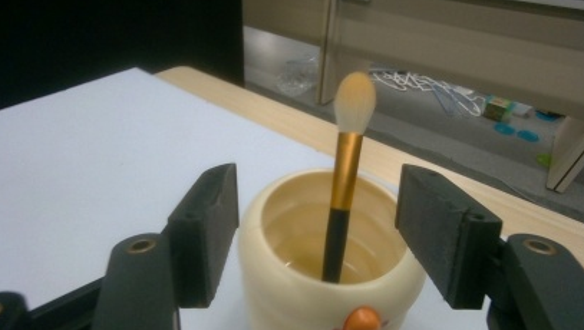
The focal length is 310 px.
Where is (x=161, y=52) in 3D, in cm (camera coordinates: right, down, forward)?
(-44.0, -37.9, 104.2)

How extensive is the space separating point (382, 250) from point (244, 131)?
259mm

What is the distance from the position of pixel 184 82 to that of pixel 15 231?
13.92 inches

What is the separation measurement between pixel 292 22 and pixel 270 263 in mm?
1691

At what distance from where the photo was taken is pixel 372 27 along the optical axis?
56.30 inches

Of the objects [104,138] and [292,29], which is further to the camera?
[292,29]

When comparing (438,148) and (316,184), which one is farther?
(438,148)

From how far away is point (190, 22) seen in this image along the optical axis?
1.101m

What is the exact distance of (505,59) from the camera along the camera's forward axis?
1248 mm

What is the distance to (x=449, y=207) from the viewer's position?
7.6 cm

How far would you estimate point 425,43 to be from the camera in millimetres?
1350

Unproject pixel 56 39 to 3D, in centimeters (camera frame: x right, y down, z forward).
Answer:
(-57.7, -30.8, 75.3)

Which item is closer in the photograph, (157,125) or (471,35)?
(157,125)

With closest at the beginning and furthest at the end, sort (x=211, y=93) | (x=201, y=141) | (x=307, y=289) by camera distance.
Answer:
(x=307, y=289) → (x=201, y=141) → (x=211, y=93)

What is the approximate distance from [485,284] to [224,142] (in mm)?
347

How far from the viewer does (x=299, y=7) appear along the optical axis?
157.3cm

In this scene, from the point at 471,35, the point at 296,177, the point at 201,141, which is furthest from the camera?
the point at 471,35

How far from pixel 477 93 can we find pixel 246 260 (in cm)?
234.1

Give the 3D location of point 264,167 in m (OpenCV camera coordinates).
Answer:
(-0.031, 0.002, 0.355)

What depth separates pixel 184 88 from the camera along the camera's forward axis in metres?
0.538

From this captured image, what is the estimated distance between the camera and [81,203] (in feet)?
0.987

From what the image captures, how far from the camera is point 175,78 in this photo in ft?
1.854

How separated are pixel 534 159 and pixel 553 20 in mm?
700
